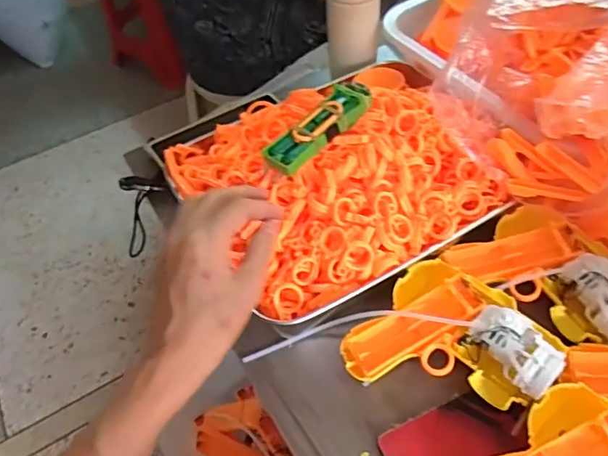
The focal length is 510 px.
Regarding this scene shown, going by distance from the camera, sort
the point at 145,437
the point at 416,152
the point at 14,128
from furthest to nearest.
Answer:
the point at 14,128 > the point at 416,152 > the point at 145,437

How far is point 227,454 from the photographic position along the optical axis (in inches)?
25.06

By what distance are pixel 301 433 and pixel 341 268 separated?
0.424ft

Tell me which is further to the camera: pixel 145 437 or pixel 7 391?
pixel 7 391

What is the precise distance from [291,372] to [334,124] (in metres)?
0.211

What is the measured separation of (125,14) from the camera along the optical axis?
1.848 m

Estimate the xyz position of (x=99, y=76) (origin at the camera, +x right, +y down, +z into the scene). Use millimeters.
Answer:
(-731, -542, 1847)

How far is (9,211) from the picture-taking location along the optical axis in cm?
147.0

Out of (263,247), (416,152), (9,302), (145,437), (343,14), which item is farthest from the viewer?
(9,302)

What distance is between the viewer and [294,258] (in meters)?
0.420

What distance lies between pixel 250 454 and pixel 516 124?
0.485 metres

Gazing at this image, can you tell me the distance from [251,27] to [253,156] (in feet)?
1.881

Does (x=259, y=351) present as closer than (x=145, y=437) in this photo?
No

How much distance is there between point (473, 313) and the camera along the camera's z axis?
1.310 feet

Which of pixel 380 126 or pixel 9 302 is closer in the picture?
pixel 380 126

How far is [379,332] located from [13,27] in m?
1.944

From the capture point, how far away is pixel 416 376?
41.1 centimetres

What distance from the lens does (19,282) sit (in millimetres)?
1323

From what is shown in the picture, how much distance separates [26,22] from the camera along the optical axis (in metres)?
1.757

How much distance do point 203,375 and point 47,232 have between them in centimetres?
128.6

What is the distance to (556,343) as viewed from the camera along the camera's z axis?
15.06 inches

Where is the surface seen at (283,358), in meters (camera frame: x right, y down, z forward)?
(-0.017, 0.110, 0.432)

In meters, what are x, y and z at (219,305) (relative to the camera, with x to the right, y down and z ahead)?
(-0.053, 0.048, 0.319)
